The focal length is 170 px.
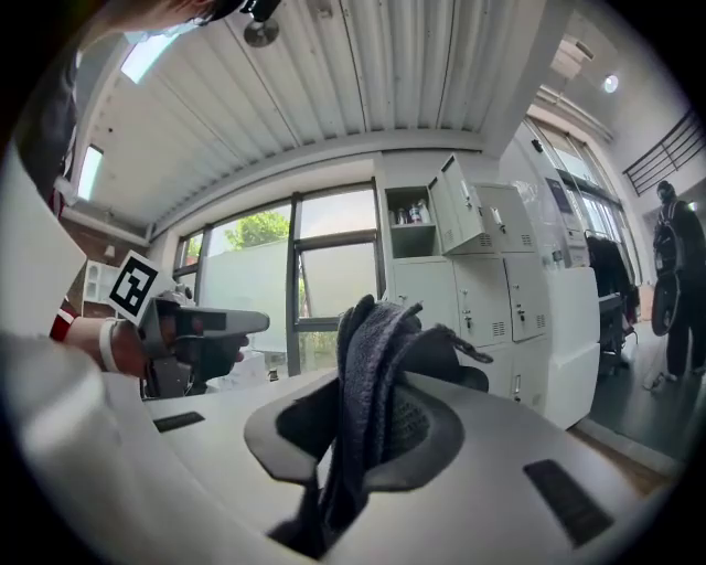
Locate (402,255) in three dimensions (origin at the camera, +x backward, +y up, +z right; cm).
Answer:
(-101.3, 17.7, 28.0)

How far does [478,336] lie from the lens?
2.244 feet

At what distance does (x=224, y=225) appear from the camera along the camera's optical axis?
84.67 inches

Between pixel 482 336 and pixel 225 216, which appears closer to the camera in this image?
pixel 482 336

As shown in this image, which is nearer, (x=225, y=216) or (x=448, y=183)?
(x=448, y=183)

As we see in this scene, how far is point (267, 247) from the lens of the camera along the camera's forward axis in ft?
6.212

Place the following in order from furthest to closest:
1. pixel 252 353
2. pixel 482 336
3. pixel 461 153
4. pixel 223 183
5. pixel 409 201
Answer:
pixel 223 183 > pixel 461 153 > pixel 252 353 > pixel 409 201 > pixel 482 336

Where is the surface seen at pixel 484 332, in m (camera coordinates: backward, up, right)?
(-0.681, -0.236, 0.618)

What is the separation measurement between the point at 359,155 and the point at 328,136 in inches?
16.63

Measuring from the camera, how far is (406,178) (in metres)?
1.431

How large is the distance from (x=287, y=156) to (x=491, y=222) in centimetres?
206.1

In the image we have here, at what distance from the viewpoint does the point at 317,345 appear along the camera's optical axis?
162.3cm

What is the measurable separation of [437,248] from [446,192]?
0.300m

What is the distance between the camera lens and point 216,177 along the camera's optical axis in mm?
1676

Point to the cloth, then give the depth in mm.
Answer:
(370,386), 80 mm

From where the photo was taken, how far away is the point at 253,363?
1.154m

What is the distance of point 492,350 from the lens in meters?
0.657

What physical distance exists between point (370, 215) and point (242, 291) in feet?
5.911
